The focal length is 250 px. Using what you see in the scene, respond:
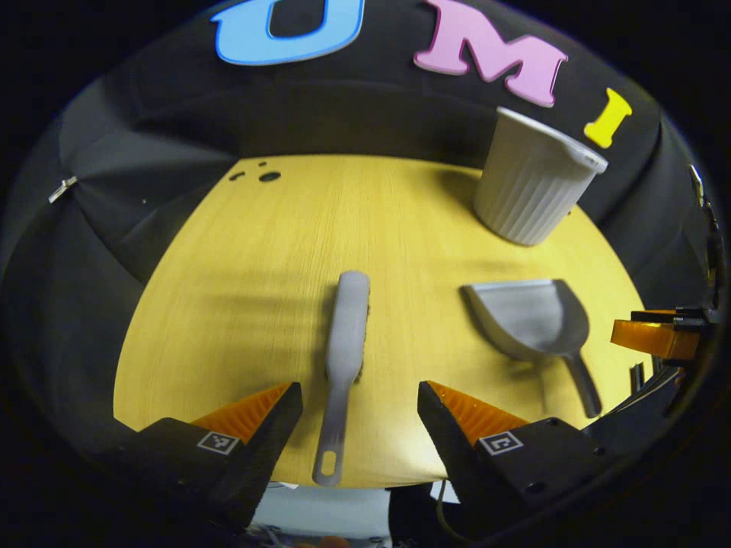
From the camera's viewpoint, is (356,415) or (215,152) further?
(215,152)

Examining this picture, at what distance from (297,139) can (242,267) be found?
0.317 meters

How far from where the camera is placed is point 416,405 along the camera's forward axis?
0.531 feet

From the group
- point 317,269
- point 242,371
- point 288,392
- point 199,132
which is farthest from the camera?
point 199,132

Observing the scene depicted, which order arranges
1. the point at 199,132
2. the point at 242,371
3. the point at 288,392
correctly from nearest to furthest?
the point at 288,392 → the point at 242,371 → the point at 199,132

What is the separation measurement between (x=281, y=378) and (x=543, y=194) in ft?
1.092

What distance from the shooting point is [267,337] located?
0.609 ft

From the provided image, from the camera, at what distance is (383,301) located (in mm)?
216

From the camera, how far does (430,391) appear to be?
0.117 meters

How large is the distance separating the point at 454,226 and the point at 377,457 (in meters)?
0.291

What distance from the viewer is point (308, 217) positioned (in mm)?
278

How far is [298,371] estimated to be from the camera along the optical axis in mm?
172

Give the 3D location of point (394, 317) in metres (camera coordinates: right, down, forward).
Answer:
(0.025, 0.043, 0.208)

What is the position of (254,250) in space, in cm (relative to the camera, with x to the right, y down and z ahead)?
(-11.9, -3.0, 24.3)

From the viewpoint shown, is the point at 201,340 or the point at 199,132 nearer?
the point at 201,340

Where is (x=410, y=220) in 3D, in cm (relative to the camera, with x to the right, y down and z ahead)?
(5.4, -7.4, 28.7)

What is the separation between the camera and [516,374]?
17.5cm

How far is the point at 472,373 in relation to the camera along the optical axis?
0.586 feet

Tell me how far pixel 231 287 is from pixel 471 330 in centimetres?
23.4

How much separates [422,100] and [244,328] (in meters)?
0.448

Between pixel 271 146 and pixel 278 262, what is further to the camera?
pixel 271 146

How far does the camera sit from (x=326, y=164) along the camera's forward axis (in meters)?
0.378

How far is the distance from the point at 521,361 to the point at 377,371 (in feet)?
0.457
